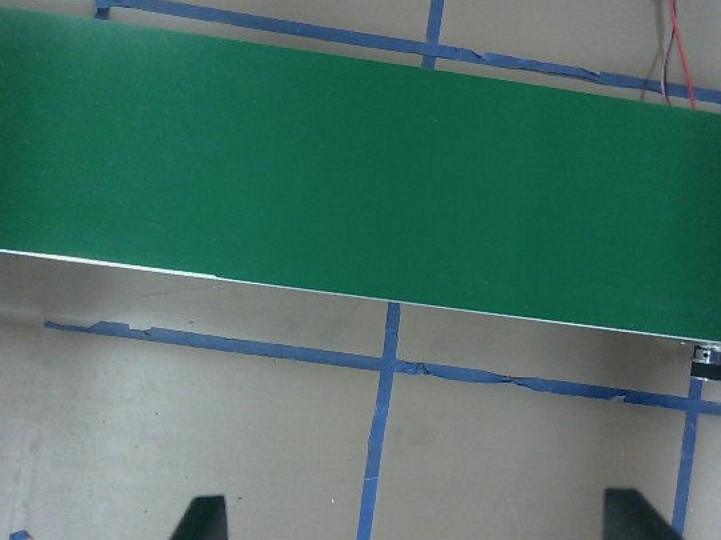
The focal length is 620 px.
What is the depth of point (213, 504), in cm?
13.9
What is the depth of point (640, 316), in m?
0.40
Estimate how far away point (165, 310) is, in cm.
45.6
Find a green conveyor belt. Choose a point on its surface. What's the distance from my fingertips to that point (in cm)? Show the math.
Where the fingertips would meet: at (410, 504), depth ≈ 16.0 cm
Green conveyor belt: at (97, 140), depth ≈ 38.5 cm
Forward = object depth - fingertip depth = 38.5 - 16.0 = 22.5 cm
Right of the fingertips ≈ -17.8 cm
Down from the fingertips ≈ -14.5 cm
Total distance = √(forward² + right² + down²) = √(22.5² + (-17.8)² + (-14.5)²) = 32.1 cm
